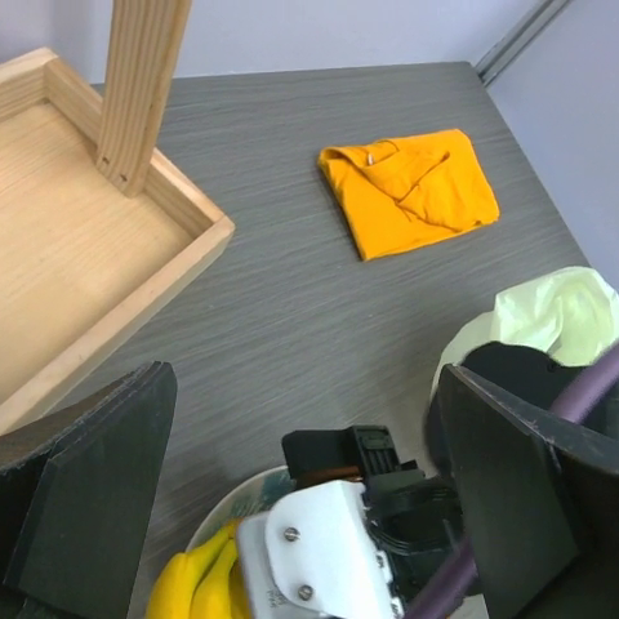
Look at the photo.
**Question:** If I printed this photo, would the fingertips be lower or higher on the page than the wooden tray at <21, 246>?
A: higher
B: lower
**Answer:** B

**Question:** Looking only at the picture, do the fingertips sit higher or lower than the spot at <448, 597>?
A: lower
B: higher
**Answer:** B

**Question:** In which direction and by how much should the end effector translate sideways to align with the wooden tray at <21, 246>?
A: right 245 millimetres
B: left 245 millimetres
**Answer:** B

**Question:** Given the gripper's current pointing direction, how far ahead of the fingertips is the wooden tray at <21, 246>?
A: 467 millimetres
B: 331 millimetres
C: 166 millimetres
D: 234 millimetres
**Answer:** D

